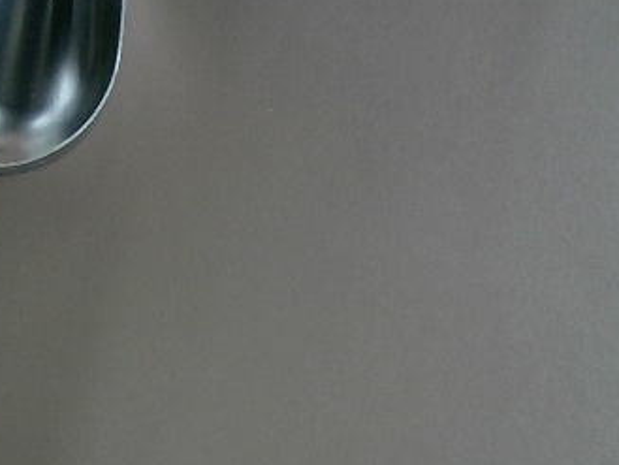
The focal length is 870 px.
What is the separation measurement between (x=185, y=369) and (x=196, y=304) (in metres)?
0.03

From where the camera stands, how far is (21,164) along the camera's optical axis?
32.0 centimetres

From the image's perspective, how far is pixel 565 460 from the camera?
1.287ft

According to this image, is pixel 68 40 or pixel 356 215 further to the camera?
pixel 356 215

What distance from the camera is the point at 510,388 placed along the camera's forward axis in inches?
15.32

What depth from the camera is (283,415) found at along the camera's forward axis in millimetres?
381

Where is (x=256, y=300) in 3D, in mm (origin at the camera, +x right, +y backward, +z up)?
(-23, -379, -30)

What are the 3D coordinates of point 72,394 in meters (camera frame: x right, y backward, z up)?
(-0.103, -0.374, -0.071)

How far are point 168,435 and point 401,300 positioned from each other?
0.389 feet

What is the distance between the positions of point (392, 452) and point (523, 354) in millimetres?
73

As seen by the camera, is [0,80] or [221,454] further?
[221,454]

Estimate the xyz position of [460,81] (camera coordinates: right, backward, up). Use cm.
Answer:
(6.5, -38.3, 6.5)

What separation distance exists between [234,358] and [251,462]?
0.05 m

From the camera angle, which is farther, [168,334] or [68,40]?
[168,334]

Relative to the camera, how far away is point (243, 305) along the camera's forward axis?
1.241 feet

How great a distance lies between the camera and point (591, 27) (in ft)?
1.27

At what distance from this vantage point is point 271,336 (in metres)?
0.38

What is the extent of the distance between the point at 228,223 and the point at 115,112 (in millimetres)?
68

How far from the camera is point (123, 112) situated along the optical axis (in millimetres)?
372

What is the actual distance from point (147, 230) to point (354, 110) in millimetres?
104

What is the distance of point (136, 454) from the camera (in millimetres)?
377
